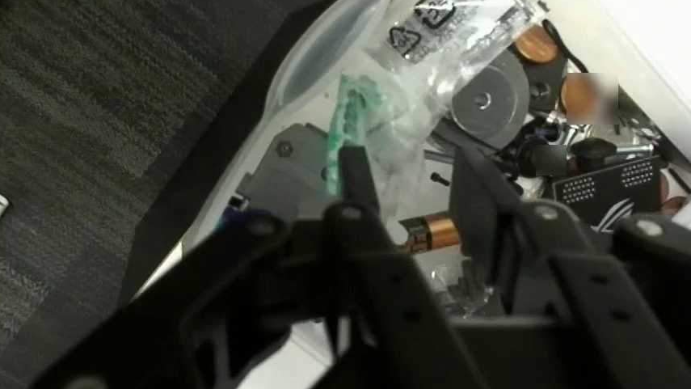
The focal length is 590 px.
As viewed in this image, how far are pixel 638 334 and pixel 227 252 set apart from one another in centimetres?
6.7

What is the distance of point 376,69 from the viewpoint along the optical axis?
0.205m

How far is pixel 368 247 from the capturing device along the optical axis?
11.2 cm

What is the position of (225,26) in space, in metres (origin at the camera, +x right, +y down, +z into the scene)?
(-0.219, -0.306, 1.049)

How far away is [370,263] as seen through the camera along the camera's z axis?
0.333ft

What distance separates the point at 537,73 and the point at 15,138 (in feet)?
3.305

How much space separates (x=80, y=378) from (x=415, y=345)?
0.046 meters

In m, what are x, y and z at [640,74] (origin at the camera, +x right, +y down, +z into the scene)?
(0.104, -0.043, 0.216)

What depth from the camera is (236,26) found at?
1.054 meters

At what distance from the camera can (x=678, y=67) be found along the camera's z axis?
387 millimetres

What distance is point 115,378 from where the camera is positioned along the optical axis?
8.0 centimetres

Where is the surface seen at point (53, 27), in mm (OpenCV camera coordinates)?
(-502, -286, 975)

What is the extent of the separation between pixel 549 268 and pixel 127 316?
7.0 cm

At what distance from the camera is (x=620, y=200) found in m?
0.239

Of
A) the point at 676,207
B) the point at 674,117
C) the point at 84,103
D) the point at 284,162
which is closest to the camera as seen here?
the point at 284,162

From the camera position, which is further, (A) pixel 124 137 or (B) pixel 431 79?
(A) pixel 124 137

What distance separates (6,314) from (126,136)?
395 mm

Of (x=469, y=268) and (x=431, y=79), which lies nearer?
(x=431, y=79)

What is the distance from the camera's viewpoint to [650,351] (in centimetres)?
8.2

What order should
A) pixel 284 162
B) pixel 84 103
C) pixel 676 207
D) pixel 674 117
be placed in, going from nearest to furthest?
pixel 284 162
pixel 674 117
pixel 676 207
pixel 84 103

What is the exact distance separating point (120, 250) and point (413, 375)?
110.5 cm

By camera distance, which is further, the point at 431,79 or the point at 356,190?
the point at 431,79

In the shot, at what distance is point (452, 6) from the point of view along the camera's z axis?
207 millimetres
